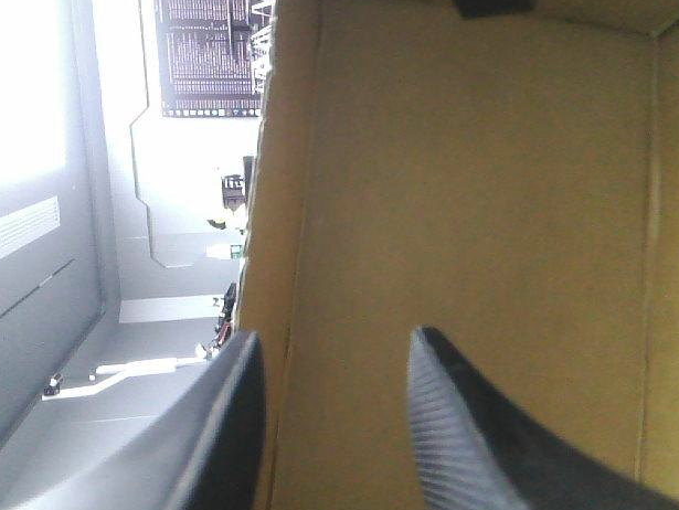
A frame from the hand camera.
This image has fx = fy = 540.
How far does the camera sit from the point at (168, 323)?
213.9 inches

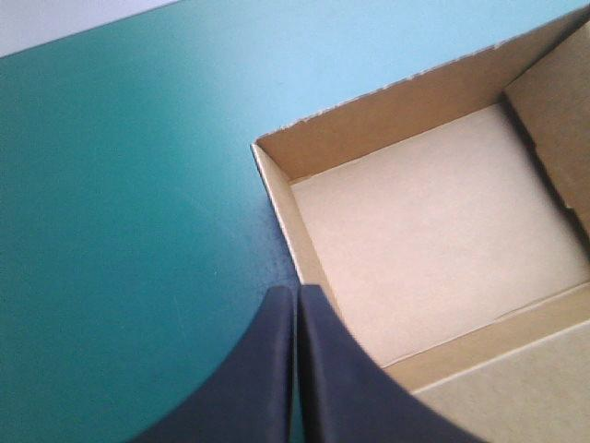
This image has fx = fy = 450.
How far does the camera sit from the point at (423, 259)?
15.5 inches

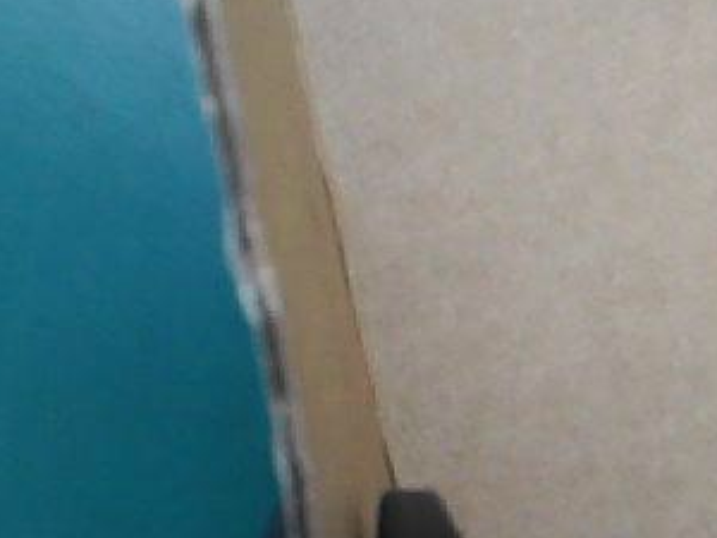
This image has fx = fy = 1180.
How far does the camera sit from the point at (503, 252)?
9.1 inches

